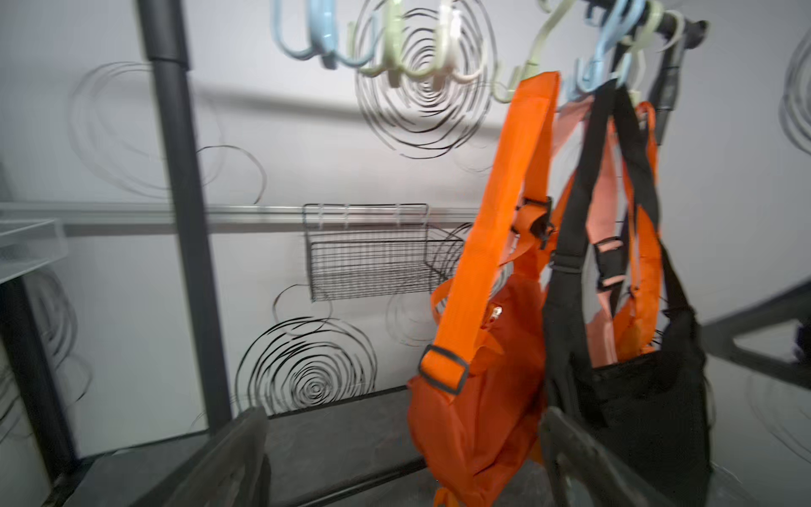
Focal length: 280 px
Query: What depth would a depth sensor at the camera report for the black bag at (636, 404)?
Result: Estimated at 13.1 in.
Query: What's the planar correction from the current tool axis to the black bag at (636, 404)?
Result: It's 10.8 in right and 8.1 in down.
